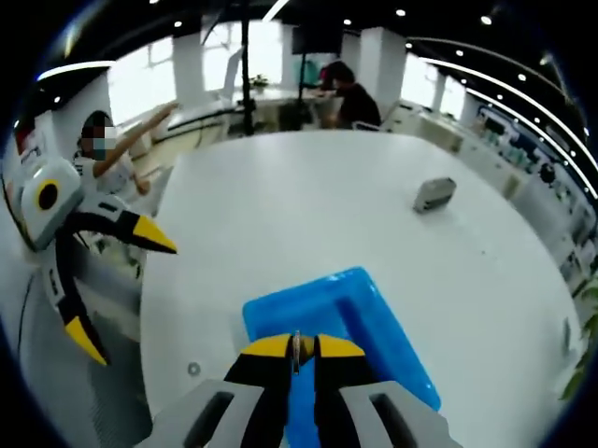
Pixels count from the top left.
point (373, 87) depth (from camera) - 2.411 m
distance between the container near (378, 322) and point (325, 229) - 0.171 m
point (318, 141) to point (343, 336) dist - 0.580 m
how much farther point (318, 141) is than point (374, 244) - 0.300 m
